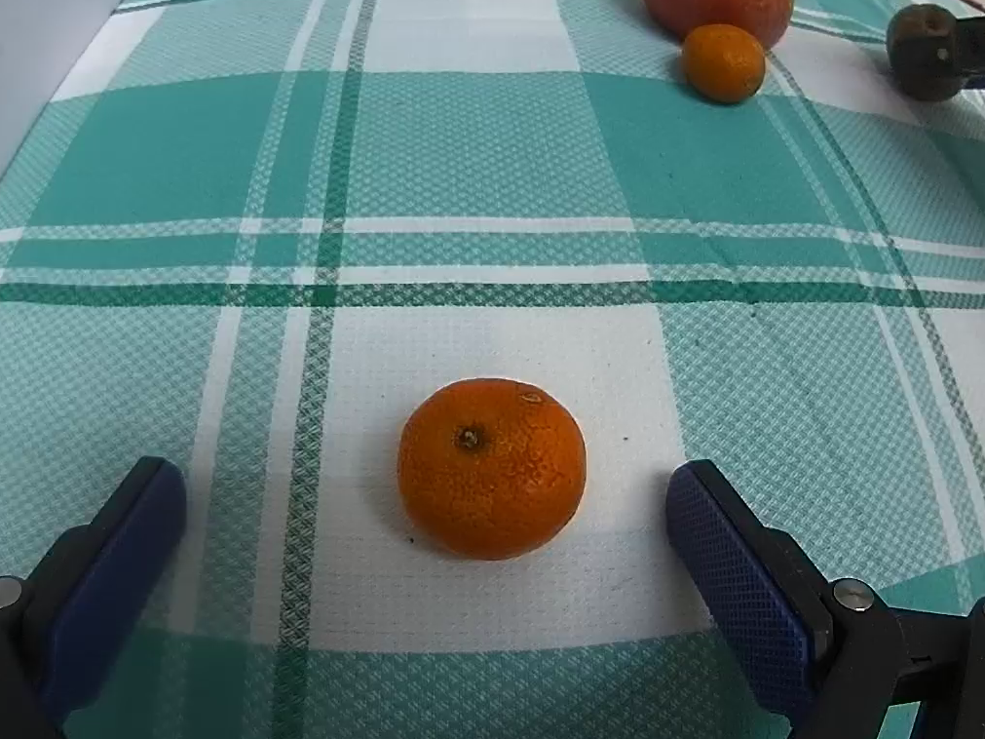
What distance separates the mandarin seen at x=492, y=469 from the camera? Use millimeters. About 93 mm.
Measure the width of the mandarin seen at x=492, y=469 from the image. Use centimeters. About 3.2 cm.
